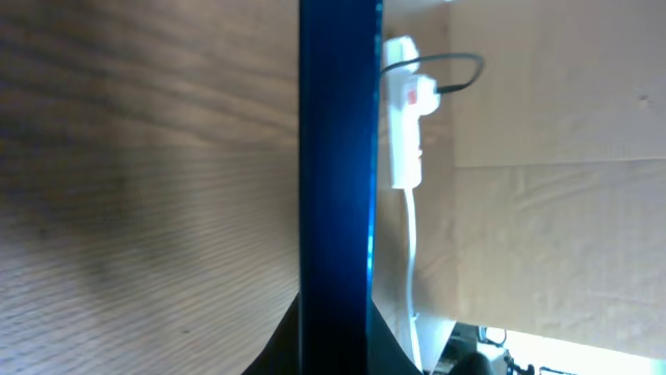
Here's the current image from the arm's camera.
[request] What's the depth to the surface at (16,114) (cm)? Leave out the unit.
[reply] 13.1
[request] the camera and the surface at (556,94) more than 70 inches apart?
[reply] no
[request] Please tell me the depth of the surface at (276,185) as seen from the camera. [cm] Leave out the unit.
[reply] 26.7
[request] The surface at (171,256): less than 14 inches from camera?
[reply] yes
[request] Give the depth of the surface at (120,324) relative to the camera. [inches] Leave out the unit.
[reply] 6.5
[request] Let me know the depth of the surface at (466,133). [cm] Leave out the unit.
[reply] 86.0
